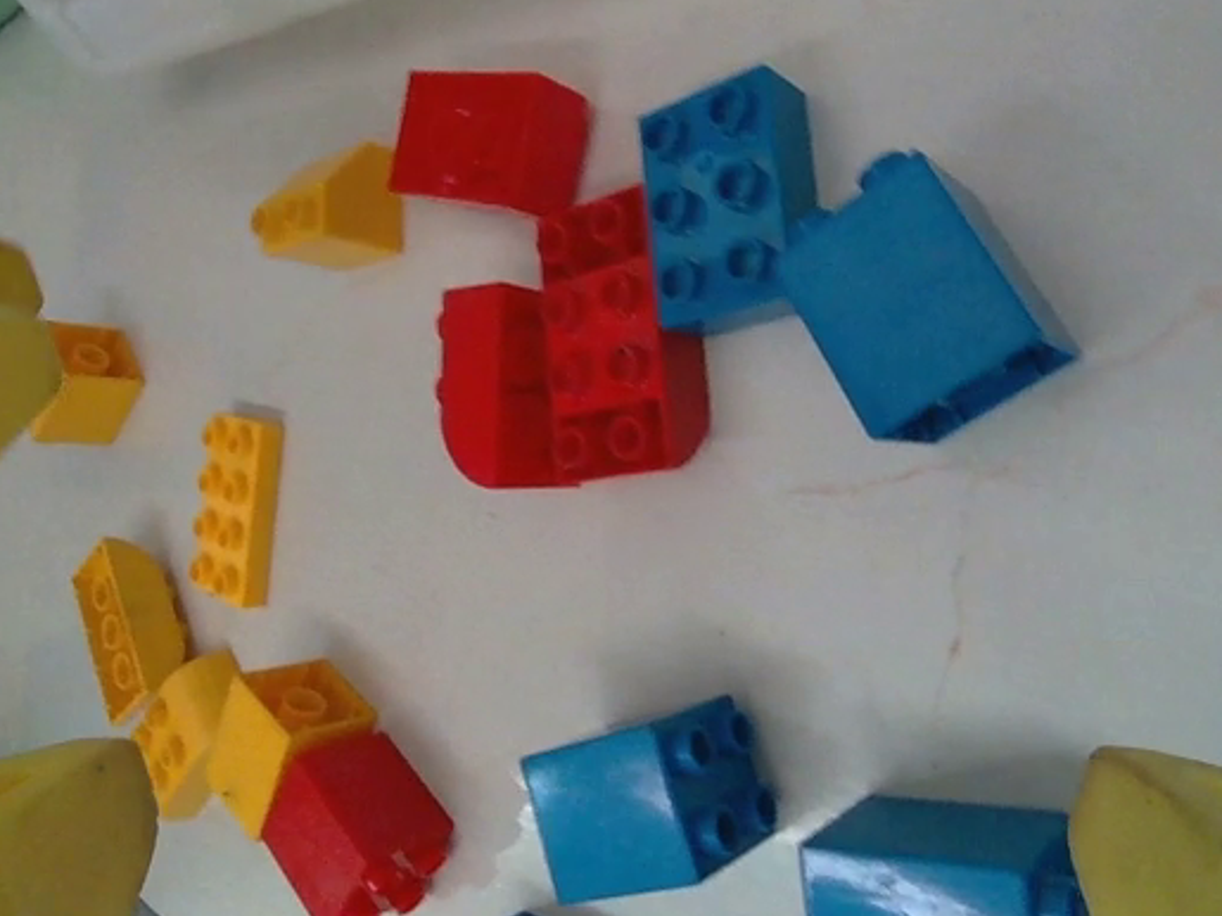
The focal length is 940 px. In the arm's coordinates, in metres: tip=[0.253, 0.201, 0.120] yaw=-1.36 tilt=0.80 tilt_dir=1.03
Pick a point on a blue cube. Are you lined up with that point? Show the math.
Blue cube: pixel (924, 314)
Where the gripper would land if lowered straight down: (948, 652)
Error right in the picture ≈ 0.006 m (measured parallel to the ground, though from here the point appears left of the landing spot)
Error up in the picture ≈ 0.059 m
Picture right, in the arm's axes = (cos(yaw), sin(yaw)) = (cos(-1.36), sin(-1.36)) = (0.209, -0.978)
Picture up, in the arm's axes = (-sin(yaw), cos(yaw)) = (0.978, 0.209)
Move = error right × picture right + error up × picture up = 0.006 × (0.209, -0.978) + 0.059 × (0.978, 0.209) = (0.059, 0.006) m
Target = tip + move = (0.253, 0.201) + (0.059, 0.006) = (0.312, 0.207) m
Distance to move = √(0.059² + 0.006²) = 0.059 m
Lined up (within 0.02 m)? 0.059 ≥ 0.02, so no
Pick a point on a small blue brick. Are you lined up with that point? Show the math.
Small blue brick: pixel (648, 805)
Where the gripper would land if lowered straight down: (948, 652)
Error right in the picture ≈ -0.050 m
Error up in the picture ≈ -0.031 m
Picture right, in the arm's axes = (cos(yaw), sin(yaw)) = (cos(-1.36), sin(-1.36)) = (0.209, -0.978)
Picture up, in the arm's axes = (-sin(yaw), cos(yaw)) = (0.978, 0.209)
Move = error right × picture right + error up × picture up = -0.050 × (0.209, -0.978) + (-0.031) × (0.978, 0.209) = (-0.041, 0.042) m
Target = tip + move = (0.253, 0.201) + (-0.041, 0.042) = (0.212, 0.243) m
Distance to move = √((-0.041)² + 0.042²) = 0.059 m
Lined up (within 0.02 m)? 0.059 ≥ 0.02, so no
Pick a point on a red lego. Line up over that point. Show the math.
Red lego: pixel (487, 136)
Where the gripper would land if lowered straight down: (948, 652)
Error right in the picture ≈ -0.102 m
Error up in the picture ≈ 0.118 m
Picture right, in the arm's axes = (cos(yaw), sin(yaw)) = (cos(-1.36), sin(-1.36)) = (0.209, -0.978)
Picture up, in the arm's axes = (-sin(yaw), cos(yaw)) = (0.978, 0.209)
Move = error right × picture right + error up × picture up = -0.102 × (0.209, -0.978) + 0.118 × (0.978, 0.209) = (0.094, 0.124) m
Target = tip + move = (0.253, 0.201) + (0.094, 0.124) = (0.347, 0.325) m
Distance to move = √(0.094² + 0.124²) = 0.156 m
Lined up to begin with (within 0.02 m)? 0.156 ≥ 0.02, so no
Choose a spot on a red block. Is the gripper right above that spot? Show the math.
Red block: pixel (359, 834)
Where the gripper would land if lowered straight down: (948, 652)
Error right in the picture ≈ -0.145 m
Error up in the picture ≈ -0.059 m
Picture right, in the arm's axes = (cos(yaw), sin(yaw)) = (cos(-1.36), sin(-1.36)) = (0.209, -0.978)
Picture up, in the arm's axes = (-sin(yaw), cos(yaw)) = (0.978, 0.209)
Move = error right × picture right + error up × picture up = -0.145 × (0.209, -0.978) + (-0.059) × (0.978, 0.209) = (-0.088, 0.129) m
Target = tip + move = (0.253, 0.201) + (-0.088, 0.129) = (0.165, 0.330) m
Distance to move = √((-0.088)² + 0.129²) = 0.156 m
Lined up (within 0.02 m)? 0.156 ≥ 0.02, so no
